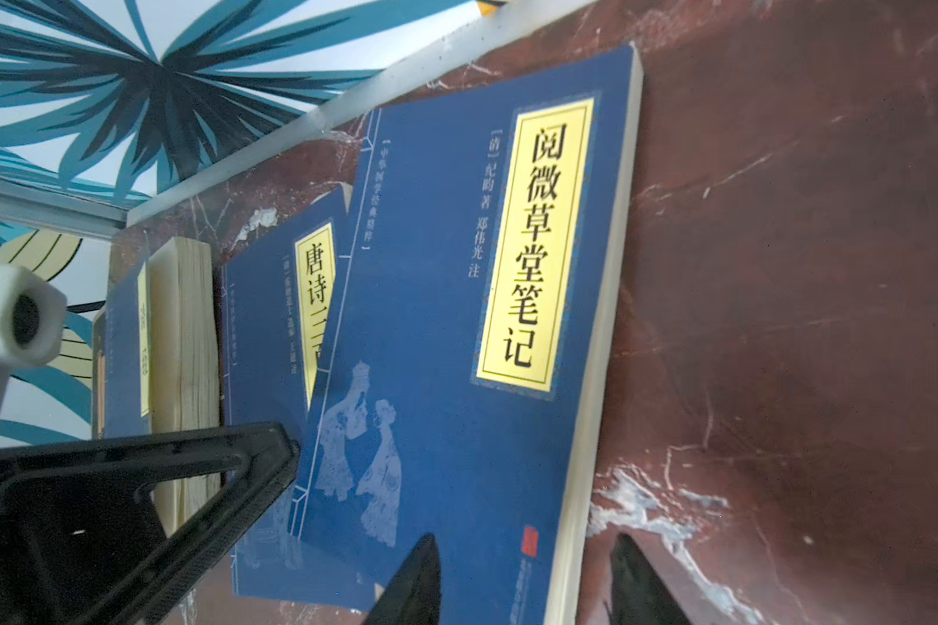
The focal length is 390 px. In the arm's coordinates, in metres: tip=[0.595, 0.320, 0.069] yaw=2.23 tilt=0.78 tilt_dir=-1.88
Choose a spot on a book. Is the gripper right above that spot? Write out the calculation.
Book: at (452, 441)
Where the gripper would land: (564, 525)
Gap right in the image: about -0.045 m
Gap up in the image: about 0.020 m
Image right, in the arm's axes = (cos(yaw), sin(yaw)) = (cos(2.23), sin(2.23)) = (-0.612, 0.790)
Image up, in the arm's axes = (-sin(yaw), cos(yaw)) = (-0.790, -0.612)
Move = gap right * image right + gap up * image up = -0.045 * (-0.612, 0.790) + 0.020 * (-0.790, -0.612) = (0.012, -0.048) m
New position = tip + move = (0.595, 0.320) + (0.012, -0.048) = (0.607, 0.272) m
Length of the move = sqrt(0.012^2 + (-0.048)^2) = 0.049 m
Lined up (within 0.02 m)? 0.049 >= 0.02, so no
